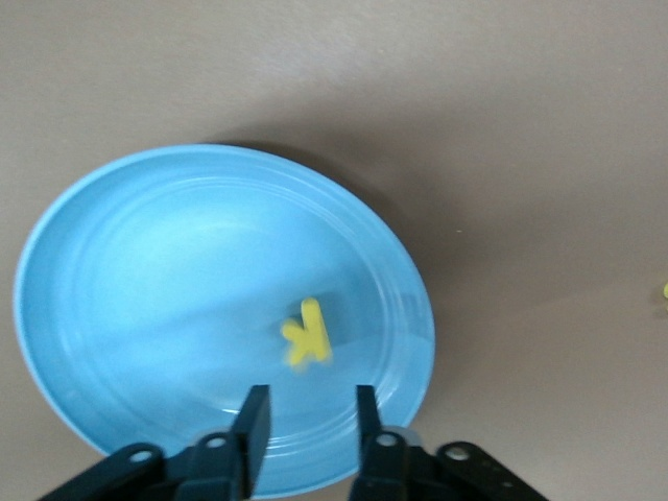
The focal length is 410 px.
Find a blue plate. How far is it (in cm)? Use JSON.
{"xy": [165, 270], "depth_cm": 19.7}
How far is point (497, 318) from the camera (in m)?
0.216
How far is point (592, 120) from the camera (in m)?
0.179
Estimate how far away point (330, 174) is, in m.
0.188
